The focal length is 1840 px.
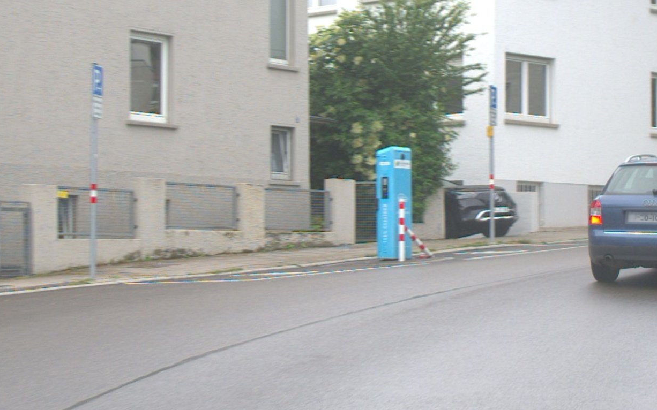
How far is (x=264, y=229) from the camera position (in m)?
32.2

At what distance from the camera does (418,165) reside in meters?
29.2

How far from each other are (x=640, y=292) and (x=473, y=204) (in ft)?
57.7

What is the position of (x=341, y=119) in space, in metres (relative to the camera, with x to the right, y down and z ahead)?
(0.25, -1.67, 36.18)

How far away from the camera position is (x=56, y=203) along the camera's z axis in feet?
90.1

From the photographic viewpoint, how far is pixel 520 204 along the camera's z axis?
124 feet

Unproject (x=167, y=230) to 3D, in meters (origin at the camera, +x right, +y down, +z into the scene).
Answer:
(-2.63, 0.42, 29.90)

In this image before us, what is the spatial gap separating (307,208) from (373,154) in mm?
1921

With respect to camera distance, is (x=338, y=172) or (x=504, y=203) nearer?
(x=504, y=203)

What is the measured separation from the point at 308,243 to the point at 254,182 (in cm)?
149

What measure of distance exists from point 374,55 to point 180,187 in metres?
7.98

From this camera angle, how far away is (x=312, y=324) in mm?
15830

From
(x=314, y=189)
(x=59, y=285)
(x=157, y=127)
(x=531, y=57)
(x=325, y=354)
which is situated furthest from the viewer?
(x=531, y=57)

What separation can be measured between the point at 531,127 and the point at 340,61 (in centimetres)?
545

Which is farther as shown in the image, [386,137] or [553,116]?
[553,116]

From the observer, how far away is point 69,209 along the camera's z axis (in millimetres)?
27717

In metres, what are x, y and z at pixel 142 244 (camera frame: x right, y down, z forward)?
(-2.98, 0.64, 29.33)

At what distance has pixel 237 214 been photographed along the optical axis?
33.0m

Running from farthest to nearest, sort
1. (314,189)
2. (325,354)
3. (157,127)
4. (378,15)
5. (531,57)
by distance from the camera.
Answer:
(531,57)
(378,15)
(314,189)
(157,127)
(325,354)

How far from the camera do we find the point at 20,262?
28.5m

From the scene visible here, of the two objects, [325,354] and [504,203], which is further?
[504,203]

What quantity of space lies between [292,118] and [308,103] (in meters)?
0.63

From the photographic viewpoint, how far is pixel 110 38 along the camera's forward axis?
3021 centimetres
